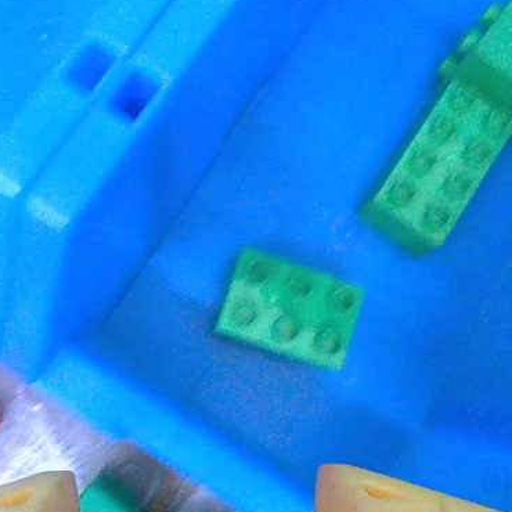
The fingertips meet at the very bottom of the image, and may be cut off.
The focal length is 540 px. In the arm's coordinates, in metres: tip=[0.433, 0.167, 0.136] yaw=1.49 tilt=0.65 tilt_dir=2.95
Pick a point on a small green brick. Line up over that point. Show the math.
Small green brick: at (288, 309)
Where the gripper would land: (180, 458)
Offset right in the picture ≈ 0.040 m
Offset up in the picture ≈ 0.048 m
Picture right, in the arm's axes = (cos(yaw), sin(yaw)) = (cos(1.49), sin(1.49)) = (0.081, 0.997)
Picture up, in the arm's axes = (-sin(yaw), cos(yaw)) = (-0.997, 0.081)
Move = offset right × picture right + offset up × picture up = 0.040 × (0.081, 0.997) + 0.048 × (-0.997, 0.081) = (-0.045, 0.044) m
New position = tip + move = (0.433, 0.167) + (-0.045, 0.044) = (0.388, 0.211) m
Length of the move = √((-0.045)² + 0.044²) = 0.063 m
Lined up already (within 0.02 m)? 0.063 ≥ 0.02, so no
